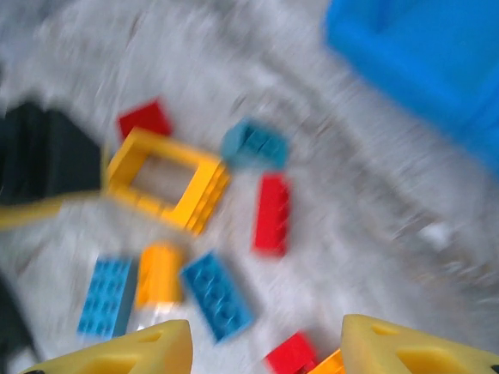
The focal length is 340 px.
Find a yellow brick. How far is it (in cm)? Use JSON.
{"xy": [162, 261], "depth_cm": 25.9}
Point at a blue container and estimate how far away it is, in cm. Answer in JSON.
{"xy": [454, 59], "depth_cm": 31.7}
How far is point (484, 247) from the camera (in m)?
0.255
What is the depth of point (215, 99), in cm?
34.9
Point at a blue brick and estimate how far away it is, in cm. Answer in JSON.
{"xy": [228, 313], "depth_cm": 25.0}
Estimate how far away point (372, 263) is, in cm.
26.4
